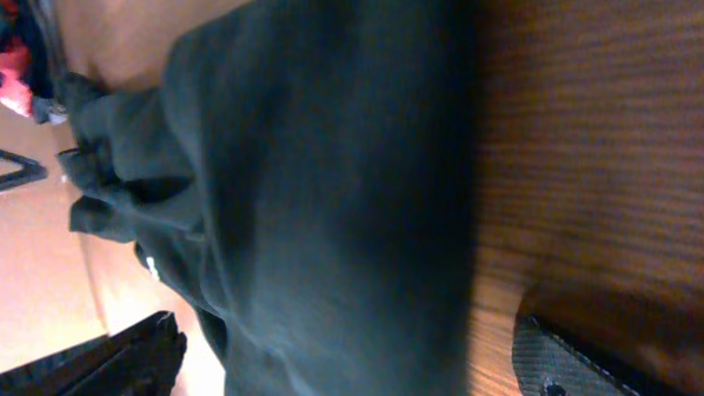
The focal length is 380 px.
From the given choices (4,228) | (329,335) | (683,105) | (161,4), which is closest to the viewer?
(683,105)

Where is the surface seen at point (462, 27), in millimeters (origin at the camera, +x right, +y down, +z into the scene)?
(26, -41, 90)

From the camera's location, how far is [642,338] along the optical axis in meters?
0.079

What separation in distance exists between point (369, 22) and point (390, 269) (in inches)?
2.56

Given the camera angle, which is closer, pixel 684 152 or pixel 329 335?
pixel 684 152

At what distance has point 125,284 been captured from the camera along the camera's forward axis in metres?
0.560

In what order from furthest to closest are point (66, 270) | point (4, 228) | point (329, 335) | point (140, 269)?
1. point (66, 270)
2. point (4, 228)
3. point (140, 269)
4. point (329, 335)

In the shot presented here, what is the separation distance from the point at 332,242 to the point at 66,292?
1.103 m

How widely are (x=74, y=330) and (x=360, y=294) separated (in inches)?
44.91

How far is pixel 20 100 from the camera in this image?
587 mm

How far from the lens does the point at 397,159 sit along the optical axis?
0.321 ft

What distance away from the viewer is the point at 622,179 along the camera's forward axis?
76 millimetres

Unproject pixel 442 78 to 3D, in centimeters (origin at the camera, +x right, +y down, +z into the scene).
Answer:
(2.2, -2.9, 9.1)

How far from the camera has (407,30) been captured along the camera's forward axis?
9.1 centimetres

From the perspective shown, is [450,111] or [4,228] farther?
[4,228]

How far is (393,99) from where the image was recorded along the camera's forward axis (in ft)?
0.312

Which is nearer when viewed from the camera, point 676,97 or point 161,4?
point 676,97

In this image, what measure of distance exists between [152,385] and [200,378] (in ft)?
0.997

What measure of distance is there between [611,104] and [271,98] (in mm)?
90

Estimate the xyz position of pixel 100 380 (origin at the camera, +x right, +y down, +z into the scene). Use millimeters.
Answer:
(-43, 31, 65)

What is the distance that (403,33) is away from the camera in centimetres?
9.2

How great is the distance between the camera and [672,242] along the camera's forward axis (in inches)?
2.83

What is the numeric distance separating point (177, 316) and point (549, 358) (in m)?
0.361
